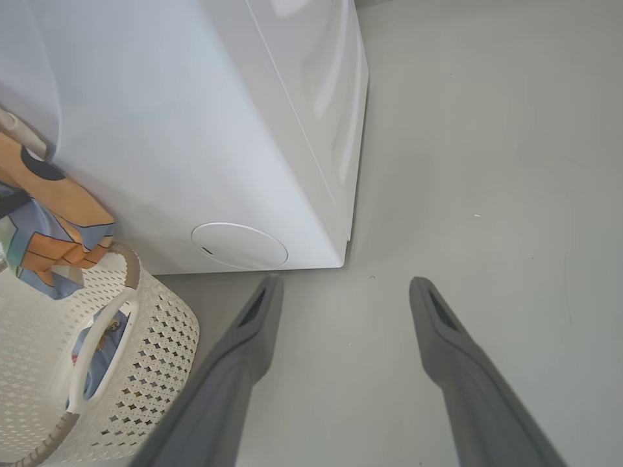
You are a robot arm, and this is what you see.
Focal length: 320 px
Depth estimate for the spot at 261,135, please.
About 21.2 cm

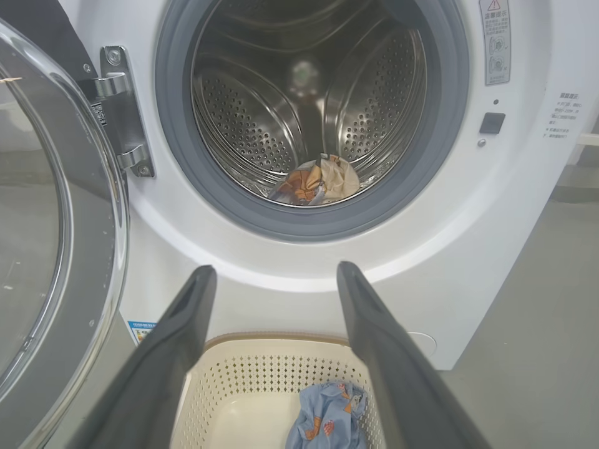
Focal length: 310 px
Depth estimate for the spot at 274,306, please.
About 47.1 cm

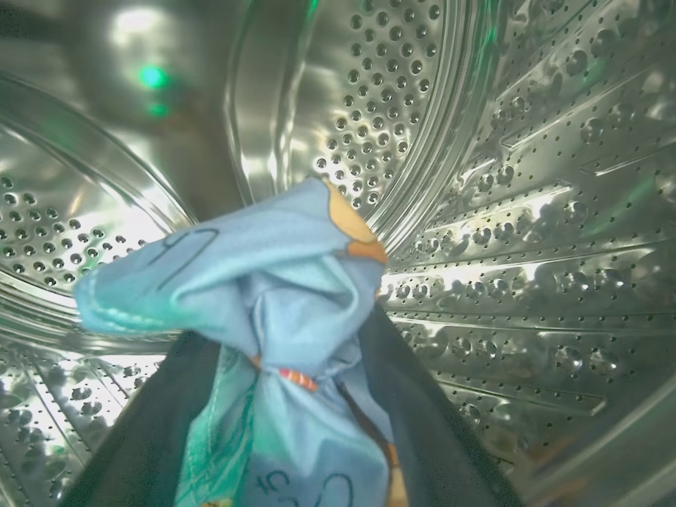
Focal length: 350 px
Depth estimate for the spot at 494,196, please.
About 25.0 cm

